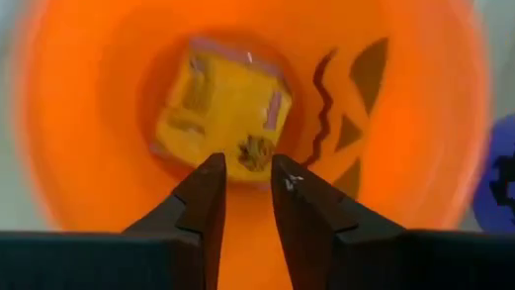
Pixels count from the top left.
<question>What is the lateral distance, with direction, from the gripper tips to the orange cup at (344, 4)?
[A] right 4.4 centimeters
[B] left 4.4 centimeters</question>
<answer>A</answer>
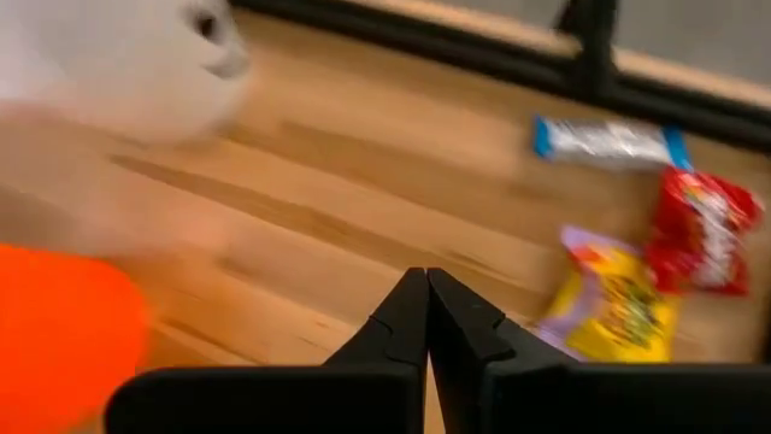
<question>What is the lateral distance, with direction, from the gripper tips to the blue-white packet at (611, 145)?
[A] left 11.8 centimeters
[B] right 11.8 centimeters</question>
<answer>B</answer>
